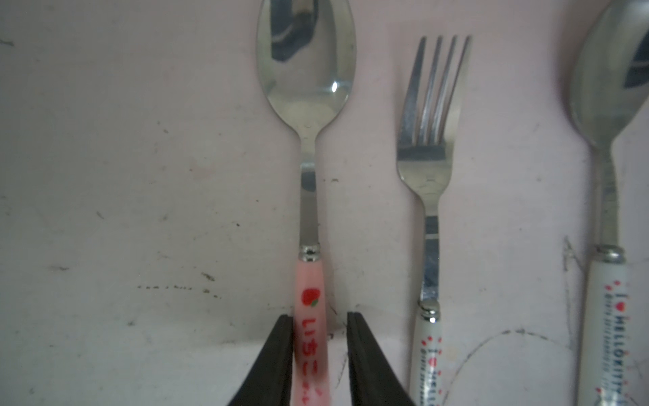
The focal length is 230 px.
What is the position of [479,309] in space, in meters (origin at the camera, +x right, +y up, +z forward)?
(0.071, -0.047, 0.102)

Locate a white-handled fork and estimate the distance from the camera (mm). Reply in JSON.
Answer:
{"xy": [426, 168], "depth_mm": 93}

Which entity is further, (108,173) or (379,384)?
(108,173)

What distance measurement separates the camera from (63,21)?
0.085m

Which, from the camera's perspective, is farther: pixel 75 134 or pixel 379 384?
pixel 75 134

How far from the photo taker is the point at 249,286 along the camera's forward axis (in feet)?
0.319

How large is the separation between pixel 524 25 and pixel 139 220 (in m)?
0.171

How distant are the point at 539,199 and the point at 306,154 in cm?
10.1

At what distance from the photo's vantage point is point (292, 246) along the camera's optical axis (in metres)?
0.096

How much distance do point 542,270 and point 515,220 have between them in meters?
0.025

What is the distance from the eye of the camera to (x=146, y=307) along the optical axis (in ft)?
0.318

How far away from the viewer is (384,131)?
93 millimetres

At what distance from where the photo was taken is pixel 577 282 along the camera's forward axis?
0.335 ft

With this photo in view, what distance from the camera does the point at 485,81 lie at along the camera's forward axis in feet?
0.301

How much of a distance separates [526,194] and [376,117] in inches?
2.81

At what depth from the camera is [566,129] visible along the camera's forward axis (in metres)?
0.095

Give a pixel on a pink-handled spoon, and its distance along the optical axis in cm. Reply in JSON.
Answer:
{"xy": [306, 70], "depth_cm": 8.7}

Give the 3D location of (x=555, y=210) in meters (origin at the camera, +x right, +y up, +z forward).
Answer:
(0.101, -0.005, 0.098)

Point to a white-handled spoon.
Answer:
[604,106]
